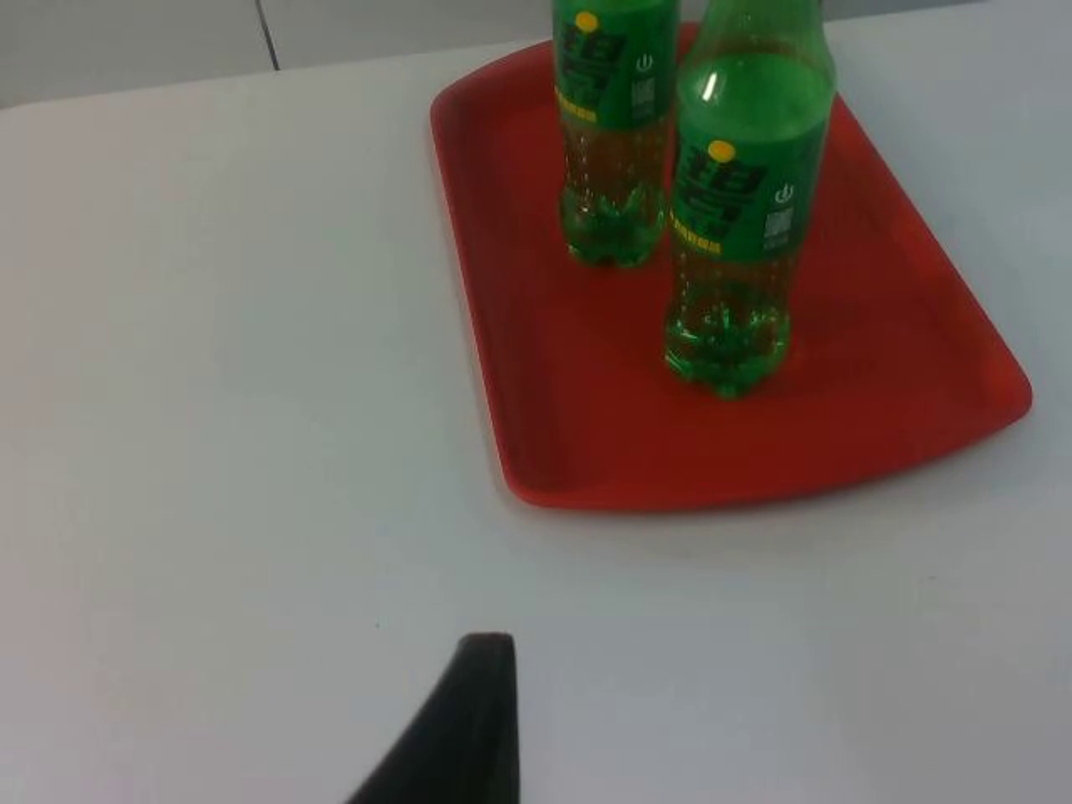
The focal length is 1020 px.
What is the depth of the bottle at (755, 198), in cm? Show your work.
Real size: about 5.7 cm
Opposite edges: (673, 194), (811, 201)
Apparent size = sqrt((811 - 673)^2 + (201 - 194)^2) = 138 px
Distance from the camera = focal length * real size / apparent size = 1020 * 5.7 / 138 = 42.1 cm
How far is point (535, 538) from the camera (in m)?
0.466
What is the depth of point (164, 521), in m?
0.481
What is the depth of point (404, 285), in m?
0.577
